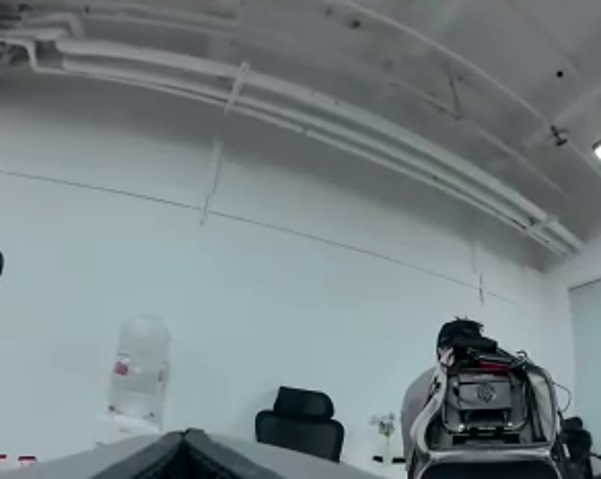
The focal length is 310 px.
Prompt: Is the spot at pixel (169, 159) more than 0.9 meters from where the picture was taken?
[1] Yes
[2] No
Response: 1

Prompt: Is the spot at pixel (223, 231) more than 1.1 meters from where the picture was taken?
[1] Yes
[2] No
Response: 1

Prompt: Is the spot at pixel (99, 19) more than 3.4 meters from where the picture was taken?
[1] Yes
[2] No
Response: 2

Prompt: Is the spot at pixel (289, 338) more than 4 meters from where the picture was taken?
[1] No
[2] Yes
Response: 1

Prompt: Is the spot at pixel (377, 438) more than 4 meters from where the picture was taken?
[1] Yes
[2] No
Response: 2

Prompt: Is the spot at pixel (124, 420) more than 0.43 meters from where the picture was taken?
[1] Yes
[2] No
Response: 1

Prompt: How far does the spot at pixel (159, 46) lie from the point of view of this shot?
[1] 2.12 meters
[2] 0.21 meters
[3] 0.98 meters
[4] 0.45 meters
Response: 1

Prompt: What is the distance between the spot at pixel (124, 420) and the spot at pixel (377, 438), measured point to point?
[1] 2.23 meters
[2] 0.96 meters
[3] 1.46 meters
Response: 3

